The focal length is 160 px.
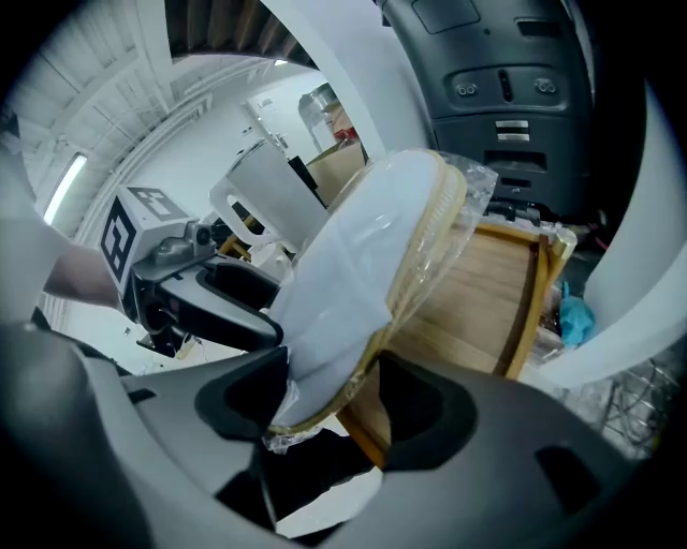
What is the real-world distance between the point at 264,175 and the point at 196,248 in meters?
0.228

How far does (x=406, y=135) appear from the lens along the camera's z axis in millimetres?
527

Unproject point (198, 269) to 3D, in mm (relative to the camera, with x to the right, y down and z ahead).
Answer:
(-126, -5, 123)

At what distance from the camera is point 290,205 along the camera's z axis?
0.333 metres

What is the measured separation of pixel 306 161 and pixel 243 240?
3.249 m

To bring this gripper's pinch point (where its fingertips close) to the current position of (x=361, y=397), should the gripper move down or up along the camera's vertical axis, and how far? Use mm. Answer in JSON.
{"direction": "down", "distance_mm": 75}

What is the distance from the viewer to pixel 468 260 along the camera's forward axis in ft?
0.548

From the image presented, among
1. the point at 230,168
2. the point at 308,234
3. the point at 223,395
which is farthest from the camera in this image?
the point at 308,234

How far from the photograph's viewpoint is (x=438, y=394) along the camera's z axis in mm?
42

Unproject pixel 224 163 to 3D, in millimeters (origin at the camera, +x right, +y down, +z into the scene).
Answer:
(-1833, -1847, 2065)

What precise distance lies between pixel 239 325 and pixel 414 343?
0.163m

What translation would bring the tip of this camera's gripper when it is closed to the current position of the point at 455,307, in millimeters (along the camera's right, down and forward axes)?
(135, -18, 43)

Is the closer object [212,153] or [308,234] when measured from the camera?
[308,234]

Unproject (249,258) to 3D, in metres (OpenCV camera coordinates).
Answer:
(-0.300, -0.056, 0.527)

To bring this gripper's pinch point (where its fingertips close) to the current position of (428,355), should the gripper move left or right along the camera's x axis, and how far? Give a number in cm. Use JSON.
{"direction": "right", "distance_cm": 9.9}

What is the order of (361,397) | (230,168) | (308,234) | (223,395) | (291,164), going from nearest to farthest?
(223,395)
(361,397)
(230,168)
(308,234)
(291,164)

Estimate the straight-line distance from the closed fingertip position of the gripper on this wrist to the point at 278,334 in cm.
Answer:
3.5

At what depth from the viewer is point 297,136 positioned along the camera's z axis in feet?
8.201

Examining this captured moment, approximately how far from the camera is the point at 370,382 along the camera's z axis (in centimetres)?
15.1

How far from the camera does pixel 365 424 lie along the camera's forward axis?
4.92 inches

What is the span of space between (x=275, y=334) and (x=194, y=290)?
0.231ft

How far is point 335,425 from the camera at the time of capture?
0.412ft

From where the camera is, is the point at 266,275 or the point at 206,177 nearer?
the point at 266,275

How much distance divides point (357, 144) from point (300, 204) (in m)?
0.458

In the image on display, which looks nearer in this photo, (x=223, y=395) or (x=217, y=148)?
(x=223, y=395)

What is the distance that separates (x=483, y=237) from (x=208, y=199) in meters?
0.461

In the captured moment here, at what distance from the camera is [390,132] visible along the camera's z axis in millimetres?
479
